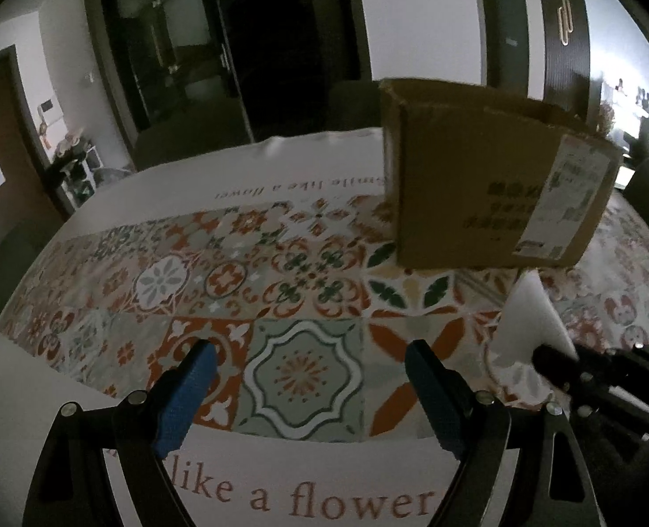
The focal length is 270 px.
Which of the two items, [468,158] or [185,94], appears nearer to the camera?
[468,158]

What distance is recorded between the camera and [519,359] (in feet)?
0.43

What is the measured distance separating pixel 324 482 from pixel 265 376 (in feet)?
0.30

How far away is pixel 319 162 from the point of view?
44.2cm

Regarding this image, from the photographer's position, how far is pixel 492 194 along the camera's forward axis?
0.576ft

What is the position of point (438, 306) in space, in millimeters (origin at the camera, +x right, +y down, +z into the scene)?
(97, 36, 214)

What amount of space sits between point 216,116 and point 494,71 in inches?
136.91

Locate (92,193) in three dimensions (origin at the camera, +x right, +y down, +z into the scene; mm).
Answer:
(-1602, -504, 1330)

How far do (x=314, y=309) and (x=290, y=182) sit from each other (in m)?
0.24

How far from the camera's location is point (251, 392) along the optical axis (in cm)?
17.9

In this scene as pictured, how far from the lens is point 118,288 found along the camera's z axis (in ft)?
0.92

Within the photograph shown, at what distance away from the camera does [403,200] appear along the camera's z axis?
19.6 centimetres

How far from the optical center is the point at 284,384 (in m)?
0.18

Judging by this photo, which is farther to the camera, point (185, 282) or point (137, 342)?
point (185, 282)

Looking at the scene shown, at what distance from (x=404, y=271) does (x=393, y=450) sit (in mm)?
157

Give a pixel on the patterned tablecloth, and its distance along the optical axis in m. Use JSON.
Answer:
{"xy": [225, 278], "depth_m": 0.268}

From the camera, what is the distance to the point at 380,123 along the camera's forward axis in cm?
56.2

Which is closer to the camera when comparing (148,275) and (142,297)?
(142,297)
